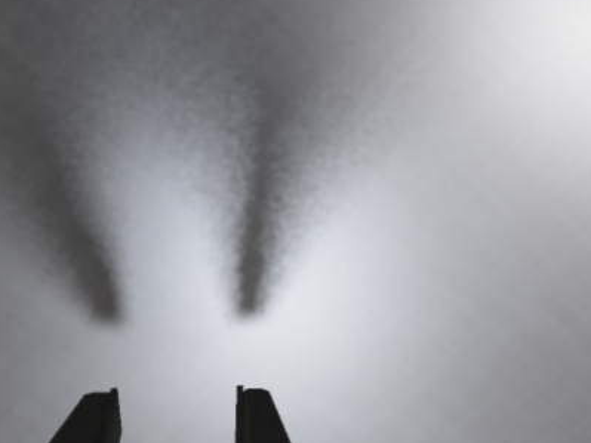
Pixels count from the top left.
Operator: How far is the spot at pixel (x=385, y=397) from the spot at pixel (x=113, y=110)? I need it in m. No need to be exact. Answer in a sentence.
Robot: The spot at pixel (x=113, y=110) lies at a distance from the spot at pixel (x=385, y=397) of about 0.05m.
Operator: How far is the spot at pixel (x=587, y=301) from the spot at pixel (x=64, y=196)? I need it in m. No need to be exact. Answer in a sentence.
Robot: The spot at pixel (x=64, y=196) lies at a distance from the spot at pixel (x=587, y=301) of about 0.07m.
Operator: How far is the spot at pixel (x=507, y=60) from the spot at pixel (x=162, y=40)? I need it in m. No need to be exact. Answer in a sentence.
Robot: The spot at pixel (x=162, y=40) lies at a distance from the spot at pixel (x=507, y=60) of about 0.04m.
